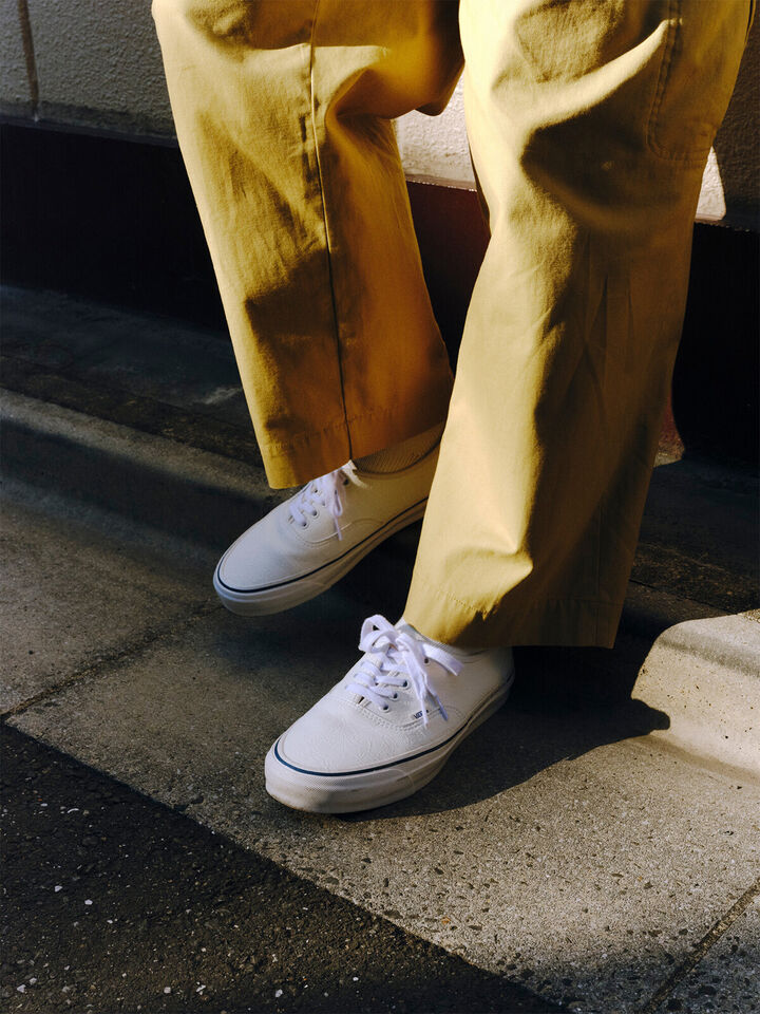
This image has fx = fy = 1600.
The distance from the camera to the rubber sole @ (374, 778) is 1.4 m.
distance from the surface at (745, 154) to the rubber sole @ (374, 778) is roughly 0.8 m
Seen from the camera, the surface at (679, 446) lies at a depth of 1.8 m.
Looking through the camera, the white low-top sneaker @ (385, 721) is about 1.4 m away.
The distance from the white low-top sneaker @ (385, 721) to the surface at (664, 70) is 0.6 m.
